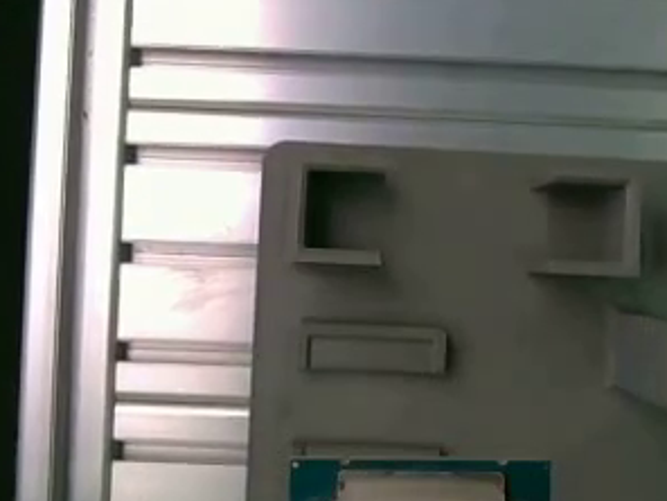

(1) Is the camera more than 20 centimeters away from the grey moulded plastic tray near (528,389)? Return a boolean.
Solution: True
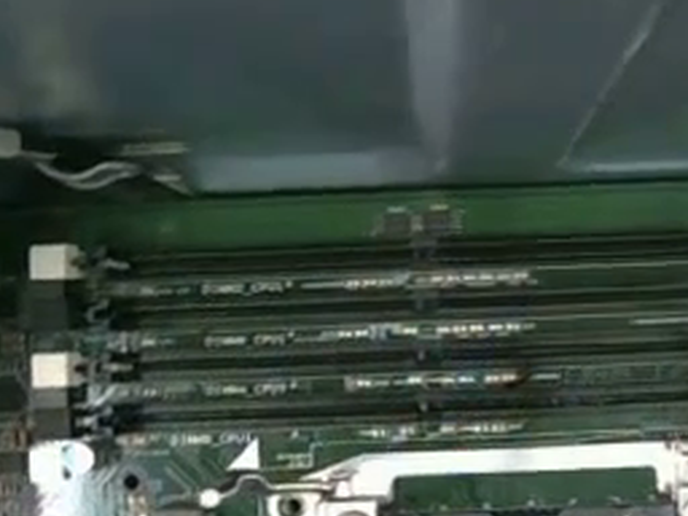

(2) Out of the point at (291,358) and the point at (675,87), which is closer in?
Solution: point at (675,87)
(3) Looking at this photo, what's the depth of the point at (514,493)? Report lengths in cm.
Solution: 21.1
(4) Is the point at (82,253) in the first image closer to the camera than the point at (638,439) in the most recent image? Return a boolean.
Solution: False
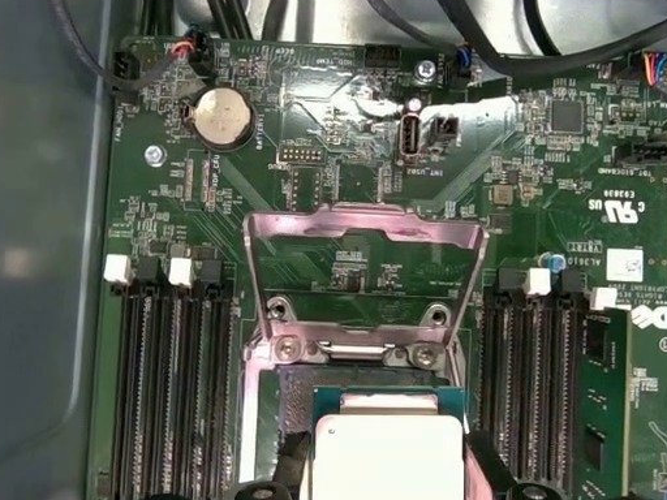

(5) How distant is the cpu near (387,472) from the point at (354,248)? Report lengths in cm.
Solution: 7.4
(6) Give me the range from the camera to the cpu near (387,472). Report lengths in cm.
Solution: 14.9
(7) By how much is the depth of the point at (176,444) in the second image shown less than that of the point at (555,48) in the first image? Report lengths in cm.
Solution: 14.4
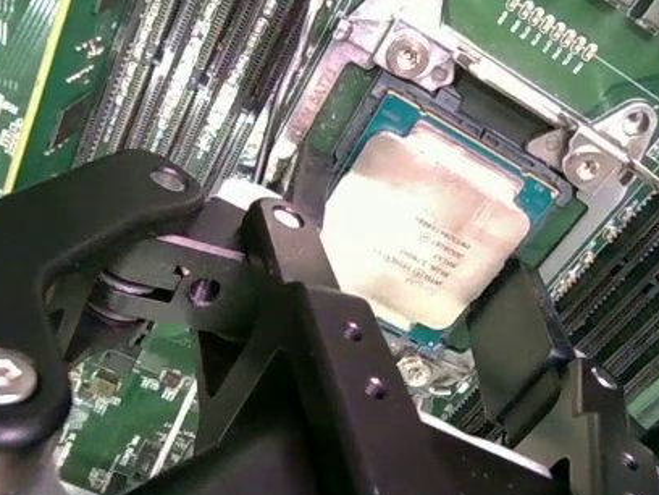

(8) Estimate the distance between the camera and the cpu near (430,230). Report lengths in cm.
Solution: 14.8
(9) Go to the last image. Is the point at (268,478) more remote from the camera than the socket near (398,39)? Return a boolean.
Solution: False
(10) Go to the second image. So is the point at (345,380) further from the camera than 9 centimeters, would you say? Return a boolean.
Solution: True
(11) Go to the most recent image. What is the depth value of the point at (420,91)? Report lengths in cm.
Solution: 13.8
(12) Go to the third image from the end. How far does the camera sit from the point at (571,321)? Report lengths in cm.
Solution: 21.2
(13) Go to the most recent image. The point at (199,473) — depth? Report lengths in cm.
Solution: 6.7
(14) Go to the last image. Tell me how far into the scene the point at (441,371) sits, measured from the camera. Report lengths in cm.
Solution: 17.4
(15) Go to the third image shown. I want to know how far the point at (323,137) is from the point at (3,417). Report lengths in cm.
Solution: 12.7
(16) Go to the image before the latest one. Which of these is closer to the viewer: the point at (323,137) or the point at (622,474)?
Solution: point at (622,474)
